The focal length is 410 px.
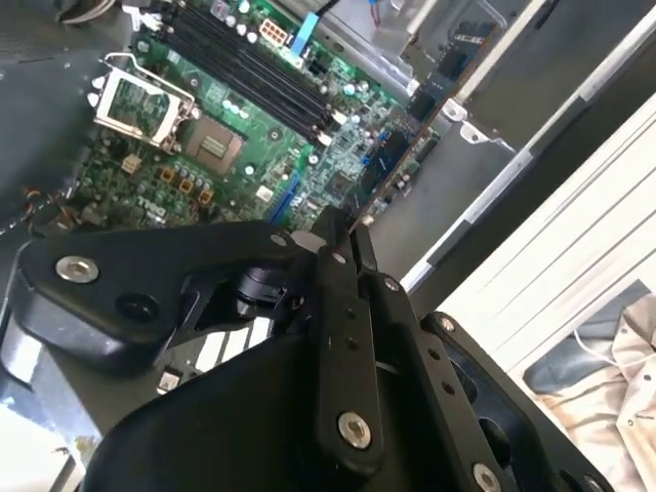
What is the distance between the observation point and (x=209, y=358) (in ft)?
1.10

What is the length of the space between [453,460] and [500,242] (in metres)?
0.17

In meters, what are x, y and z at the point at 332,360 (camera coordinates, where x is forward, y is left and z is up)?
(0.074, -0.001, -0.021)

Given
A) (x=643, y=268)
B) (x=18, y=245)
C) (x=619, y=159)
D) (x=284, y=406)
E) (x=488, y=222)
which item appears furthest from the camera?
(x=643, y=268)

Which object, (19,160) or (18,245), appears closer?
(19,160)

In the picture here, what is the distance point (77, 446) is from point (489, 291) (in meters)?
0.45

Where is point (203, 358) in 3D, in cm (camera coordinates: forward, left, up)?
(33.2, 10.2, -9.3)

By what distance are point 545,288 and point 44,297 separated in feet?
1.59

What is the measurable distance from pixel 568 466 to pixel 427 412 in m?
0.03

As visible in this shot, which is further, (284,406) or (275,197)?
(275,197)

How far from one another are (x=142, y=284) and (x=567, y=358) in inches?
37.91

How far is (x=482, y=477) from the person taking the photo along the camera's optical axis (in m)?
0.06

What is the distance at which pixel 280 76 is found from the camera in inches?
12.37

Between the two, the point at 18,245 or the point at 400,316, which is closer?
the point at 400,316

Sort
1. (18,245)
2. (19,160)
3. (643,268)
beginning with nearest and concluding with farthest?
(19,160), (18,245), (643,268)

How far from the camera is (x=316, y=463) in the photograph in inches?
2.29

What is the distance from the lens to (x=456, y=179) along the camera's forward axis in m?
0.29

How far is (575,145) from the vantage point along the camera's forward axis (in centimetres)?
19.1

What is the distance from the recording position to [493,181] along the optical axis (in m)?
0.21

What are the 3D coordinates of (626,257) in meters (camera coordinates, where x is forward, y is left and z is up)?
(0.435, -0.325, -0.014)

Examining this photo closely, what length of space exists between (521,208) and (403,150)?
9.8cm

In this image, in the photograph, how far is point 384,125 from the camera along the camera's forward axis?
0.34 meters

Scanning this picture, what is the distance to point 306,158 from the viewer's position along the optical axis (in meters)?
0.35
